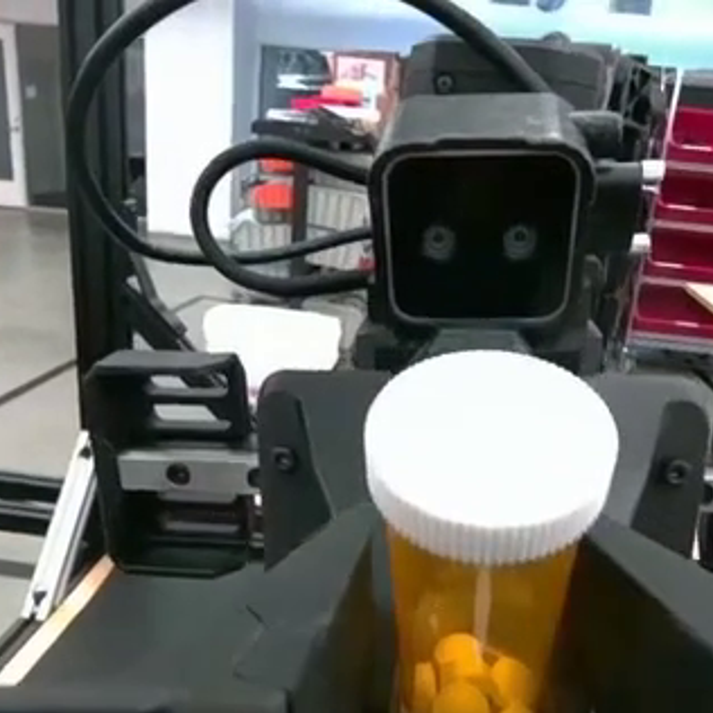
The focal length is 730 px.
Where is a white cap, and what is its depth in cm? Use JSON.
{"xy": [493, 441], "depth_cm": 8.3}
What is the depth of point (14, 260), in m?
5.01
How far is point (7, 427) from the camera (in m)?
2.76
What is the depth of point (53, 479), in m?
0.69
